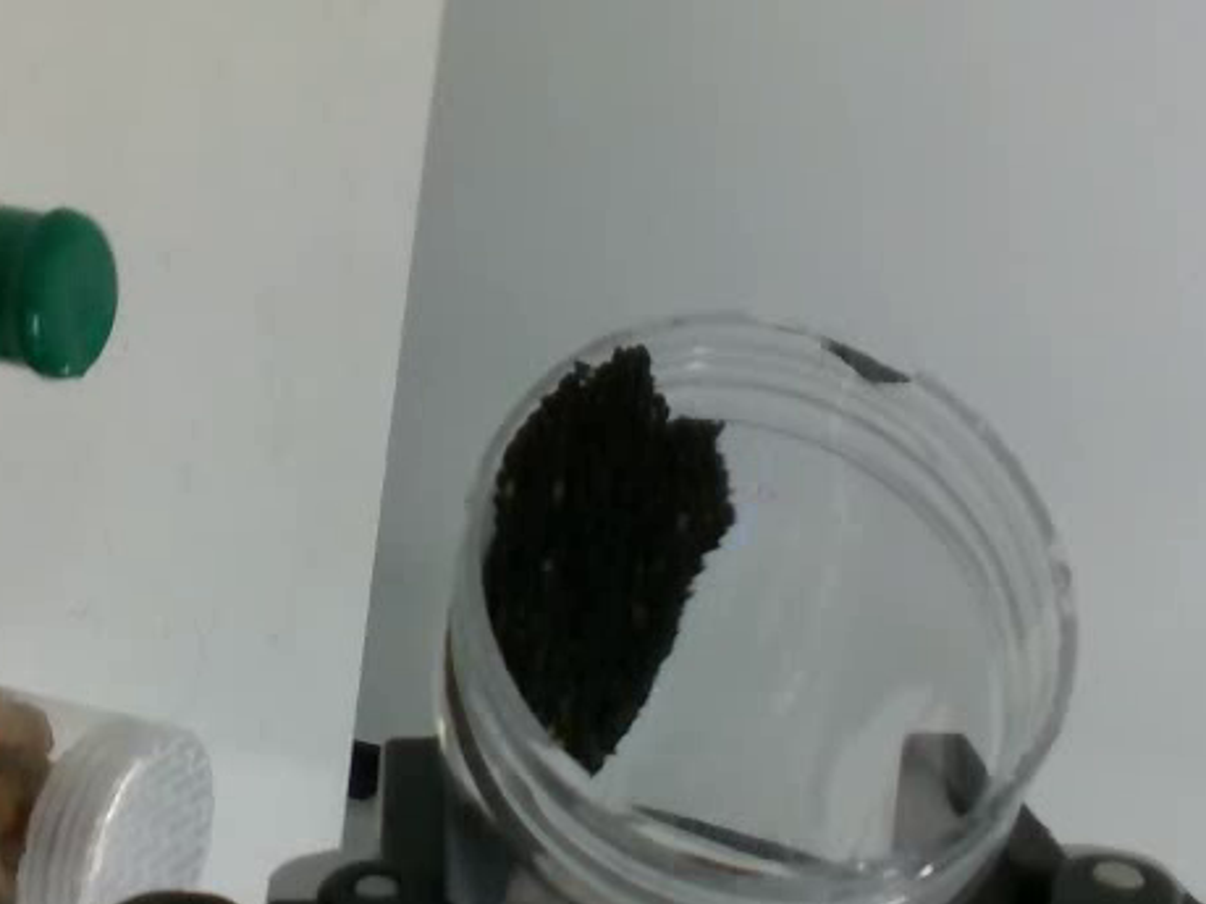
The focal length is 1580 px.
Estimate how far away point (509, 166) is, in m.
1.070
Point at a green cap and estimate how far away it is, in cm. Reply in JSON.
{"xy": [30, 281], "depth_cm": 32.7}
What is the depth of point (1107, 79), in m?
0.934
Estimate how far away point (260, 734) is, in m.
0.737
